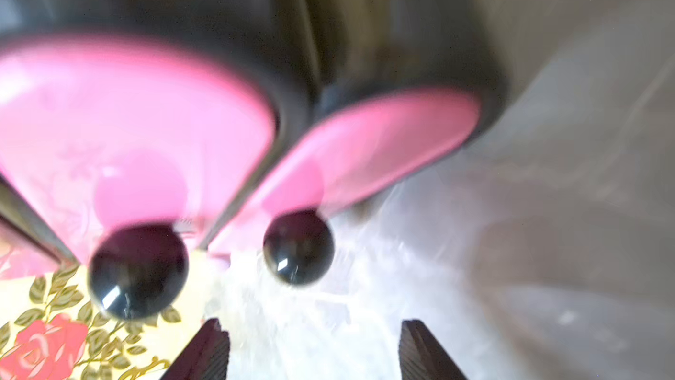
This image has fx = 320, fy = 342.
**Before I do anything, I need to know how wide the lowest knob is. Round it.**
It measures about 3 centimetres.

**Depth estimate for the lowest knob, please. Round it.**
About 13 centimetres.

